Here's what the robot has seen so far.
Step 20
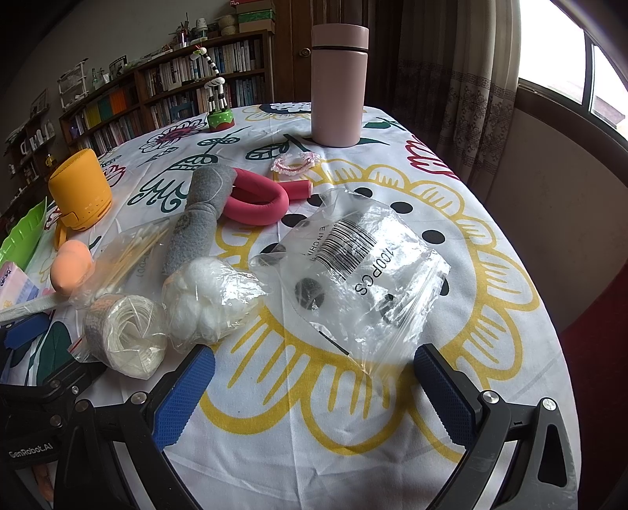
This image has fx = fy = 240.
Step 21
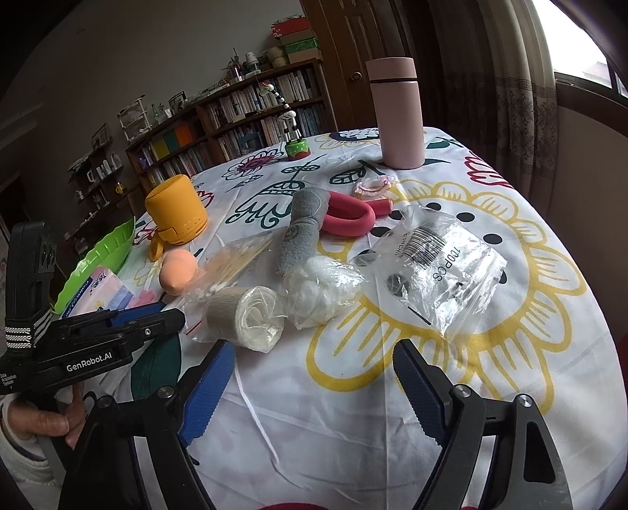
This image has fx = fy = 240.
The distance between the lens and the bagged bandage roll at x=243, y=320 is 127 millimetres.
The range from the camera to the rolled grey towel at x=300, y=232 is 190 millimetres.
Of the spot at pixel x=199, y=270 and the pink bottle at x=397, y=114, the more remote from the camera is the pink bottle at x=397, y=114.
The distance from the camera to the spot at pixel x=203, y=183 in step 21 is 504 millimetres.
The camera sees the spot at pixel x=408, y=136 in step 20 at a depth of 306 millimetres.
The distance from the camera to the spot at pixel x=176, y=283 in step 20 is 96 millimetres.
